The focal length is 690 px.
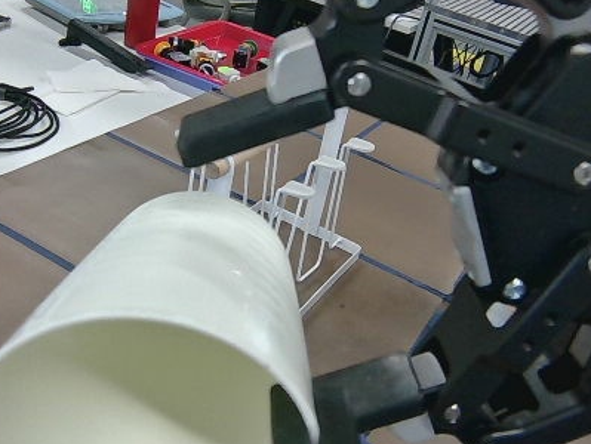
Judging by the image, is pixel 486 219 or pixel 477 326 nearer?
pixel 486 219

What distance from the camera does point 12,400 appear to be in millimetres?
162

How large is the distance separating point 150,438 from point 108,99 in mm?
1037

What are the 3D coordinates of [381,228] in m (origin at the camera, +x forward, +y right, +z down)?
(0.835, 0.103, 0.008)

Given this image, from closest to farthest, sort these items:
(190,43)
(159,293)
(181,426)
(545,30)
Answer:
(159,293)
(545,30)
(181,426)
(190,43)

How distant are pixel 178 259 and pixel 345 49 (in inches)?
2.38

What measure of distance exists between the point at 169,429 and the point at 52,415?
3.1cm

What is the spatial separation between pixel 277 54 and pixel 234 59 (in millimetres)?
1248

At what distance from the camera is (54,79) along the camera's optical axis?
1.16m

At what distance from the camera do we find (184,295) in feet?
0.46

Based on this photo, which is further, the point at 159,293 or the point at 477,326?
the point at 477,326

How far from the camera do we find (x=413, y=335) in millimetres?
682

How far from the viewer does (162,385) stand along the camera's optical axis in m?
0.19

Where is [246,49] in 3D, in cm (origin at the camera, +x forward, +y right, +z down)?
(138.8, -10.0, -35.4)

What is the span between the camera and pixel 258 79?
1159mm

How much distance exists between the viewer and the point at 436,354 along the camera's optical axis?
8.40 inches

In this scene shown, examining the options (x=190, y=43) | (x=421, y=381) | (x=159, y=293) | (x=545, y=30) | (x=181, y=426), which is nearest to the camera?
(x=159, y=293)

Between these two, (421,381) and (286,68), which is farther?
(421,381)

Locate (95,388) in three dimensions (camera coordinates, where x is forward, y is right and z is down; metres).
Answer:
(0.181, -0.052, 0.044)

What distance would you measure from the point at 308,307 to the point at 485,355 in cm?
49.4

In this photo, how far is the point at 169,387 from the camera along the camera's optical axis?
187 mm

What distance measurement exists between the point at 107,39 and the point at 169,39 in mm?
124

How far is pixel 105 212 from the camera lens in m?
0.74
